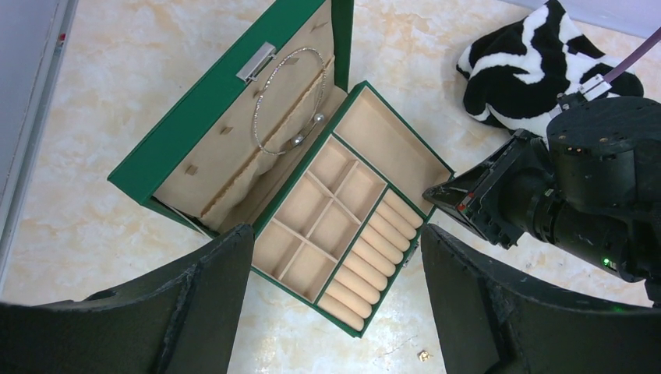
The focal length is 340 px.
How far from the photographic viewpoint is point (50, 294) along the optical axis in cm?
36.4

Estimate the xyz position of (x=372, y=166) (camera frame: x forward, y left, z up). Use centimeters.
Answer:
(35.1, -3.8, 2.1)

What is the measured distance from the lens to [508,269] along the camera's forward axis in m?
0.092

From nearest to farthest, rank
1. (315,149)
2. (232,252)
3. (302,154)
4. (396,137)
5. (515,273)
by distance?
(515,273) < (232,252) < (315,149) < (302,154) < (396,137)

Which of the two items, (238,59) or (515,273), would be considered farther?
(238,59)

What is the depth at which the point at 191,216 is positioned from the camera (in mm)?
284

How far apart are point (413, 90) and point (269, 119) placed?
27.5 cm

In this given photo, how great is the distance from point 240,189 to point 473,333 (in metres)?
0.274

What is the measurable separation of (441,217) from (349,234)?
193 mm

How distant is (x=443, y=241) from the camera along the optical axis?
11.8 centimetres

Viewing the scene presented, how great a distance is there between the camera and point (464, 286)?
0.317ft

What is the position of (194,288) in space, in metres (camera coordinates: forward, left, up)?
(0.088, 0.037, -0.027)

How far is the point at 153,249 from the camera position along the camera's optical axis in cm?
39.2

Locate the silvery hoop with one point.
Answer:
(290, 101)

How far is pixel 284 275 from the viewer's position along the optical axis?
0.315 metres

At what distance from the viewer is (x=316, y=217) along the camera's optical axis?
0.330 m

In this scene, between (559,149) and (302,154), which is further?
(302,154)

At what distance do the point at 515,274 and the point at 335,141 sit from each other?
0.257 m
